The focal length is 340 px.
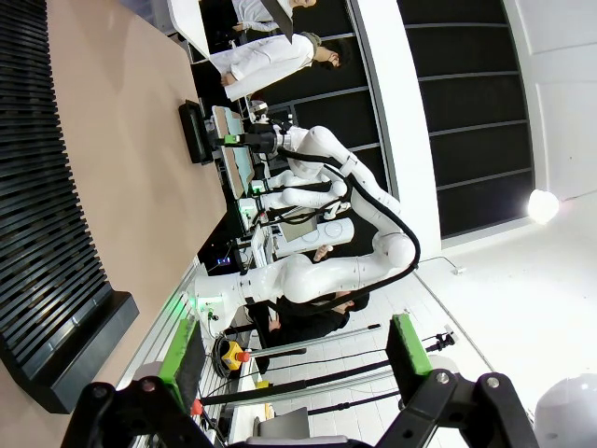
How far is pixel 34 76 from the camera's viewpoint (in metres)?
0.248

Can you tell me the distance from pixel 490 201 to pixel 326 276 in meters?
5.449

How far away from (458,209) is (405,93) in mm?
2176

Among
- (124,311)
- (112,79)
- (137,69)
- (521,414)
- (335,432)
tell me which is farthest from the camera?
(335,432)

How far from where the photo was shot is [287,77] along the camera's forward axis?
15.230 feet

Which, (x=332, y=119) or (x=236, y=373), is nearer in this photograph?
(x=236, y=373)

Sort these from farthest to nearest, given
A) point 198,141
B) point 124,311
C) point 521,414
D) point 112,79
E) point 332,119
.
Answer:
point 332,119
point 198,141
point 112,79
point 124,311
point 521,414

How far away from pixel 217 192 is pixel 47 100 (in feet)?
2.691

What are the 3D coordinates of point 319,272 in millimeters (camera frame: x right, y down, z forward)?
(66, 132, 1037)

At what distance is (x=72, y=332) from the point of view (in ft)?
0.838

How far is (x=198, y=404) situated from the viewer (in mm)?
631

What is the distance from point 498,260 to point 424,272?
1201 millimetres

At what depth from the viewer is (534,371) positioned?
2560 mm

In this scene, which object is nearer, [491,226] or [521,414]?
[521,414]

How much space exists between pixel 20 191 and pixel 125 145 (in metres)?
0.298

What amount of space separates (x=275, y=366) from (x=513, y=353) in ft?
9.068

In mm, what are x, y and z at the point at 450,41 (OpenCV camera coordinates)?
(2406, -2967, 4405)

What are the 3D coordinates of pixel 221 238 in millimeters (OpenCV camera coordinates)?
(-501, 61, 2178)

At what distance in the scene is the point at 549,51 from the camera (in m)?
3.683

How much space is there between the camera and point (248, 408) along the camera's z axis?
1.070m

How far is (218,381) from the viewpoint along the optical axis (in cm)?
102.3

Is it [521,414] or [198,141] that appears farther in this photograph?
[198,141]

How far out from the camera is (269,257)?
263.0cm
